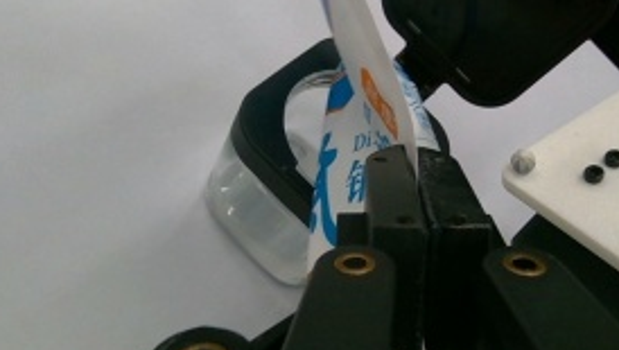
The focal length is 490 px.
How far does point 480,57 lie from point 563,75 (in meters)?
0.248

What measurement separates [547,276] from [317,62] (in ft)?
0.478

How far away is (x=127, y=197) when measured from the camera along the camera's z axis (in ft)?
0.761

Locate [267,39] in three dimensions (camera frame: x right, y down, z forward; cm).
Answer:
(-2.4, -8.1, 29.8)

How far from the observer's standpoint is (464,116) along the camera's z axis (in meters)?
0.331

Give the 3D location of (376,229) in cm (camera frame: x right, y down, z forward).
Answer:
(1.1, 0.9, 8.1)

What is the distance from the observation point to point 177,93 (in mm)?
262

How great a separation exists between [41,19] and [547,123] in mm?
333

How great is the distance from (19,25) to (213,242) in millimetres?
139

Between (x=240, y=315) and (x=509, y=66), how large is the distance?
15.9 centimetres

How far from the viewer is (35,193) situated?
219mm

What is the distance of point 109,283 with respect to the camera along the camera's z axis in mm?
214

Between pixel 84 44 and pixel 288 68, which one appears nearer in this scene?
pixel 288 68

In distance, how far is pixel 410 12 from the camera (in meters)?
0.202

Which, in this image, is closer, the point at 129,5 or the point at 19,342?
the point at 19,342

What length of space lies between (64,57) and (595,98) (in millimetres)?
393

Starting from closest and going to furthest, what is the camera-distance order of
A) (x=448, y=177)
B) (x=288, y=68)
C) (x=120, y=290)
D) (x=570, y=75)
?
(x=448, y=177)
(x=288, y=68)
(x=120, y=290)
(x=570, y=75)

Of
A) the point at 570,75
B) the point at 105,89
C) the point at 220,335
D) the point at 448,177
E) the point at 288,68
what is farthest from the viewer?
the point at 570,75

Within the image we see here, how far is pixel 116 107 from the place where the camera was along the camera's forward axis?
24.8 cm

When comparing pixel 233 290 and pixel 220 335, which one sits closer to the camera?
pixel 220 335

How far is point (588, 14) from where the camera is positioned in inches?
6.56

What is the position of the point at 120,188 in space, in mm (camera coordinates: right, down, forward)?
(-85, 6, 232)

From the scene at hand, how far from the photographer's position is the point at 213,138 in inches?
10.18
